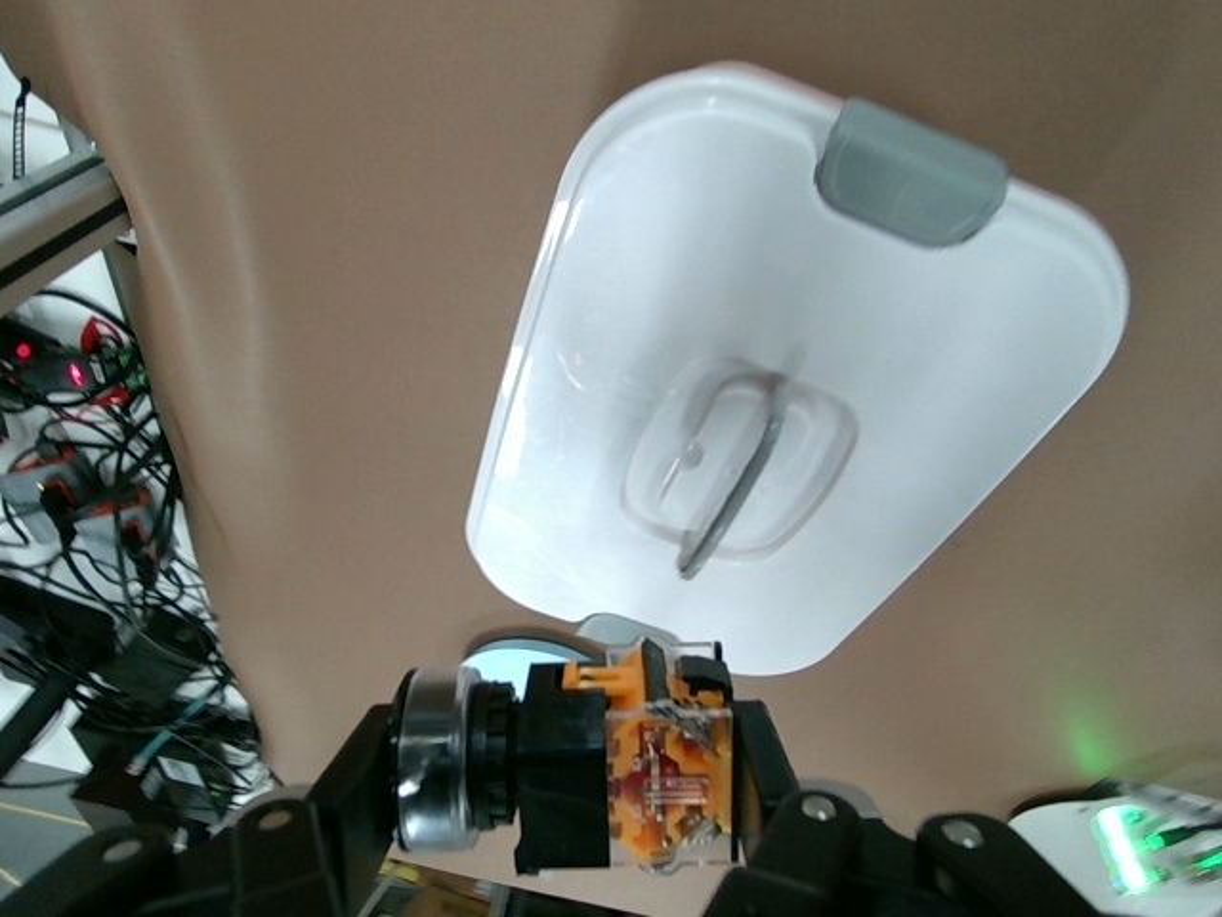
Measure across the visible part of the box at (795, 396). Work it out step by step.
True span ≈ 23.6 cm
Opposite edges: (528, 293), (1005, 478)
Span in pixels = √((1005 − 528)² + (478 − 293)²) = 512 px
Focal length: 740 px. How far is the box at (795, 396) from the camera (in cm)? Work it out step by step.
Depth = focal length × true span / span in pixels = 740 × 23.6 / 512 = 34.1 cm
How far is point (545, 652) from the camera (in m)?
0.76
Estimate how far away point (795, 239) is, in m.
0.28
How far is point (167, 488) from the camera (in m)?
0.71
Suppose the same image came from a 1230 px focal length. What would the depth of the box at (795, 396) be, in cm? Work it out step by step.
Depth = focal length × true span / span in pixels = 1230 × 23.6 / 512 = 56.7 cm
